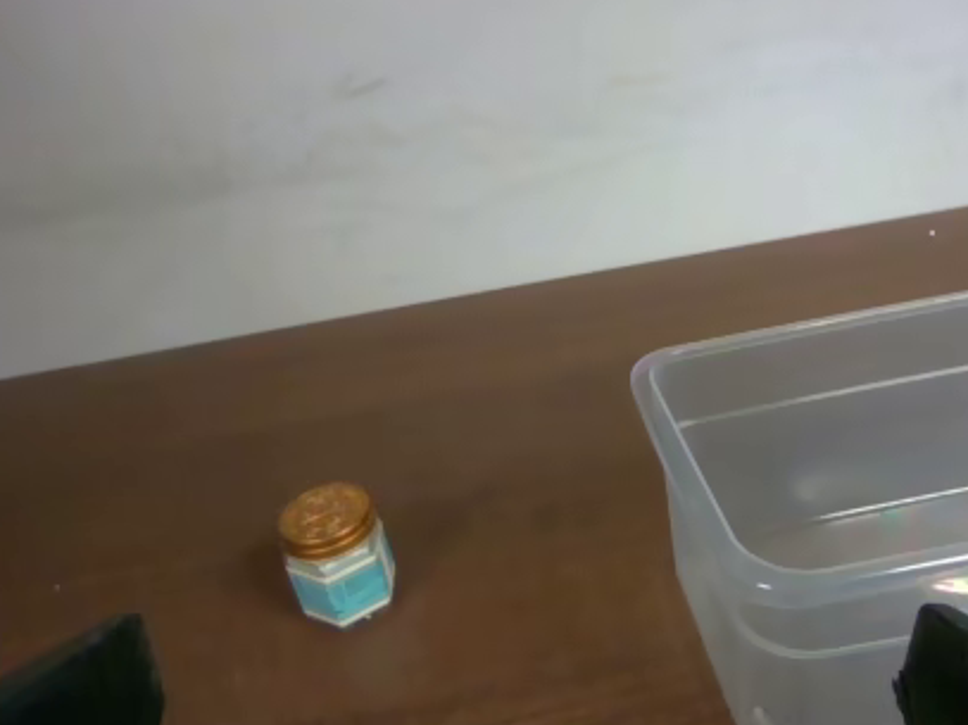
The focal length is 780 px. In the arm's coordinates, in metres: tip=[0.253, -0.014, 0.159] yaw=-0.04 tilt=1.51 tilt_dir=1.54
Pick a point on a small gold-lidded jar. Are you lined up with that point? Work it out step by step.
Small gold-lidded jar: pixel (338, 557)
Spot straight below the gripper: below the picture
Offset right in the picture ~ -0.099 m
Offset up in the picture ~ 0.170 m
Picture right, in the arm's axes = (cos(yaw), sin(yaw)) = (cos(-0.04), sin(-0.04)) = (0.999, -0.040)
Picture up, in the arm's axes = (-sin(yaw), cos(yaw)) = (0.040, 0.999)
Move = offset right * picture right + offset up * picture up = -0.099 * (0.999, -0.040) + 0.170 * (0.040, 0.999) = (-0.092, 0.174) m
Target = tip + move = (0.253, -0.014) + (-0.092, 0.174) = (0.161, 0.160) m
Length of the move = sqrt((-0.092)**2 + 0.174**2) = 0.197 m
Lined up (within 0.02 m)? 0.197 >= 0.02, so no
